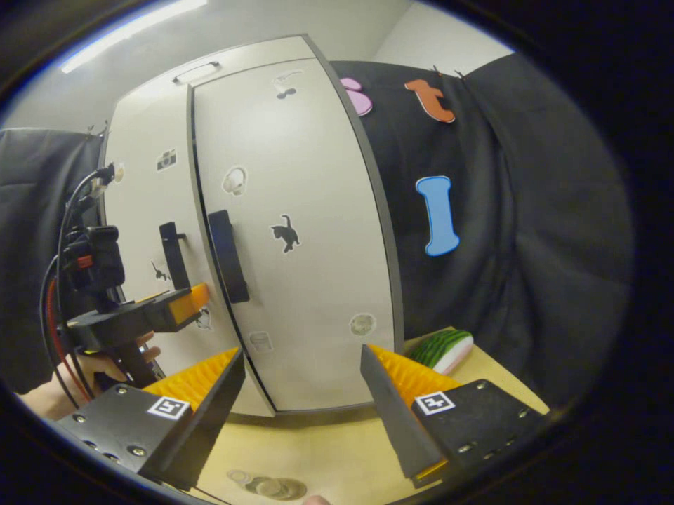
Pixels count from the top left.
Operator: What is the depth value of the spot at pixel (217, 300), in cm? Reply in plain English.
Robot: The distance between the lens and the spot at pixel (217, 300) is 28.1 centimetres.
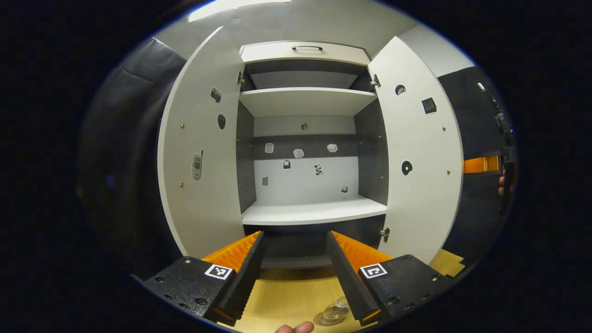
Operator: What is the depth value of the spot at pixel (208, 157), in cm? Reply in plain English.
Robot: The distance between the lens and the spot at pixel (208, 157) is 24.3 centimetres.
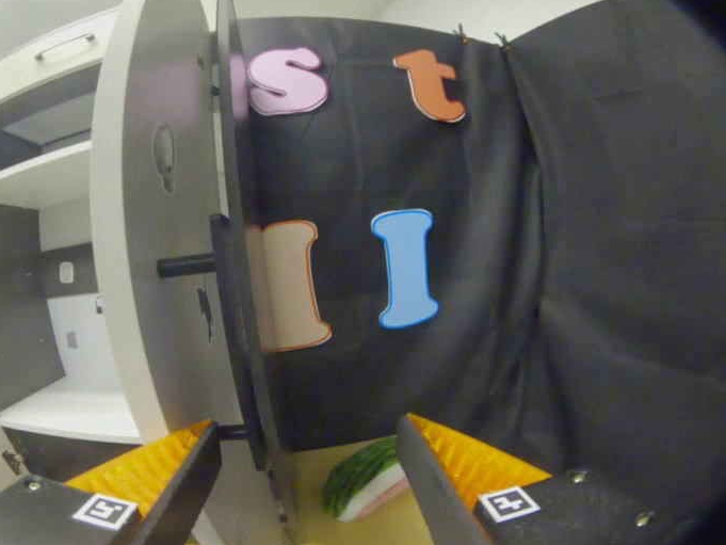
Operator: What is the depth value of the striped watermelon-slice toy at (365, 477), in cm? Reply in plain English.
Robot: The distance between the lens and the striped watermelon-slice toy at (365, 477) is 49.0 centimetres.
